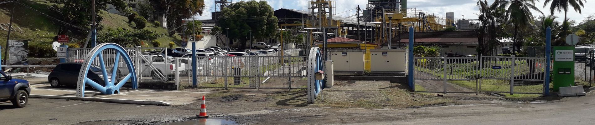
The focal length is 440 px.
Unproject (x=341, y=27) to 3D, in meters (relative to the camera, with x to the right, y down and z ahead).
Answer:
(5.48, -4.42, 54.62)

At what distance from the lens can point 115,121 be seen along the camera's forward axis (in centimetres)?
991

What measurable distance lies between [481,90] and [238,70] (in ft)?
30.1

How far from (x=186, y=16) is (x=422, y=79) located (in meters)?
43.4

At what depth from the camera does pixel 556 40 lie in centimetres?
2606

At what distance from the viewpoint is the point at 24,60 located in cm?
2748

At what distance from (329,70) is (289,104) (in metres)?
4.71

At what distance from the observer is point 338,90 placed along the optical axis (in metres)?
15.2

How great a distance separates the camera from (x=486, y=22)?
3070cm

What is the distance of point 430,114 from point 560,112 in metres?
3.21

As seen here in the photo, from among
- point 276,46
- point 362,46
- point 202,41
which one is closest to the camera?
point 362,46

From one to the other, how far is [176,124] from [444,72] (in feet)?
31.1

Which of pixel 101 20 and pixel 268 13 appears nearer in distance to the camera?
pixel 101 20

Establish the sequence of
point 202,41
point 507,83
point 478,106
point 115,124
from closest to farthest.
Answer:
point 115,124
point 478,106
point 507,83
point 202,41

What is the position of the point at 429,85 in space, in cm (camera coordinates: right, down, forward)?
(528, 93, 1744)

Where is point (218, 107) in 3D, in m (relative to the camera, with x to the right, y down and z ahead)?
(-2.25, 1.29, 12.41)

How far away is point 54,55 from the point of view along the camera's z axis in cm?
2930

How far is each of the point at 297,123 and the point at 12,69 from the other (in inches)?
949

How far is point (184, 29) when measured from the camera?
4634 centimetres

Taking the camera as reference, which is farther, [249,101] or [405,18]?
[405,18]

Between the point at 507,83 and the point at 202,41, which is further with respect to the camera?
the point at 202,41

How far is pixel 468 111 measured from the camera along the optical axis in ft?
36.1

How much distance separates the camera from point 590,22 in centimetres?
7188
